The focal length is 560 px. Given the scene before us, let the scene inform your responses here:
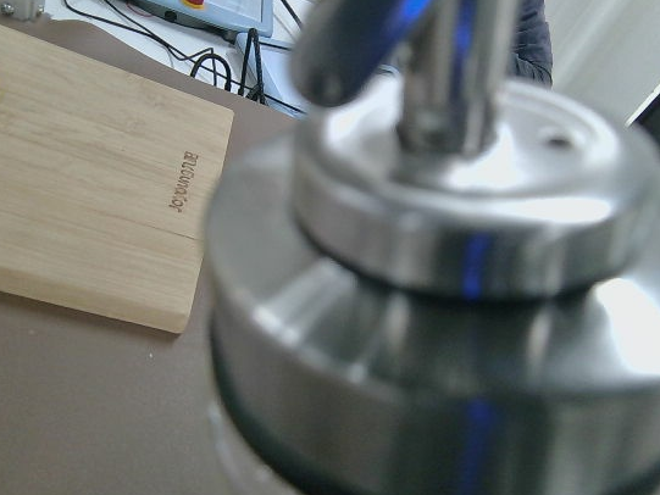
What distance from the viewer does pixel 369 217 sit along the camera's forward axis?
0.377 feet

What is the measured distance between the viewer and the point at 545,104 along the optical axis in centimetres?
13.8

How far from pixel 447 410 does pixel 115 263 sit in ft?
0.863

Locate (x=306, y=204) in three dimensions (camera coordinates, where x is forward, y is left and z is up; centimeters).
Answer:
(12.7, 0.5, 1.0)

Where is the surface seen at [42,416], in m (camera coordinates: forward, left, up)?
(0.264, 0.133, -0.078)

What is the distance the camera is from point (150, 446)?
275 mm

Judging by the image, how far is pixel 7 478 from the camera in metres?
0.240

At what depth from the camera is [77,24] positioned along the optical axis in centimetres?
49.9

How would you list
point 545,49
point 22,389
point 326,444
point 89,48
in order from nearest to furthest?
point 326,444, point 22,389, point 89,48, point 545,49

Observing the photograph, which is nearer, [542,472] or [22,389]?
[542,472]

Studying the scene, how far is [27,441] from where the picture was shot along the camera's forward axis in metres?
0.254

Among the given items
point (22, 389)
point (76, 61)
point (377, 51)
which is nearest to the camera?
point (377, 51)

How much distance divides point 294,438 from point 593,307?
0.068 metres

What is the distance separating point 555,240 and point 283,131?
447 millimetres

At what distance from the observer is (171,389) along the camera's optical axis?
30.1 centimetres

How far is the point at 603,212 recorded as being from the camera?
0.111 metres

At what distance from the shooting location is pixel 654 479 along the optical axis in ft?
0.408

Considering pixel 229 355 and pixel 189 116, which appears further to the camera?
pixel 189 116

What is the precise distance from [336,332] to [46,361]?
0.225m

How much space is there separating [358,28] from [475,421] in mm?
72

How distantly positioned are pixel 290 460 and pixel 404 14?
0.094 metres

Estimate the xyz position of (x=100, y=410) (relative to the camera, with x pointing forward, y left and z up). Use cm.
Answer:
(27.7, 11.2, -7.9)

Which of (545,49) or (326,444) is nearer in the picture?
(326,444)
